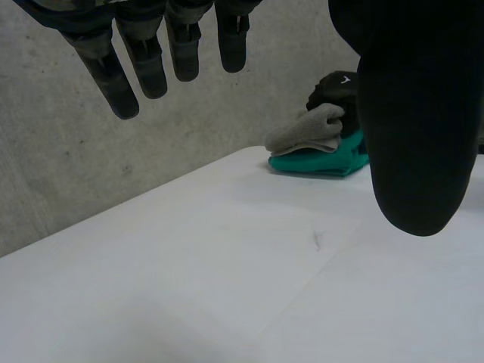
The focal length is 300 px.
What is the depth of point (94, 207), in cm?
68.8
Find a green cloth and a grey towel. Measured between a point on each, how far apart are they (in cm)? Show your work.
Green cloth: pixel (349, 159), depth ≈ 56.8 cm
Grey towel: pixel (316, 128), depth ≈ 58.5 cm
Gap in the image plane ≈ 8.4 cm
Depth gap = 58.5 − 56.8 = 1.7 cm
Total distance = √(gap in the image plane² + depth gap²) = √(8.4² + 1.7²) = 8.6 cm
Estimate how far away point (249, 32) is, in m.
0.97
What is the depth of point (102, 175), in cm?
69.1
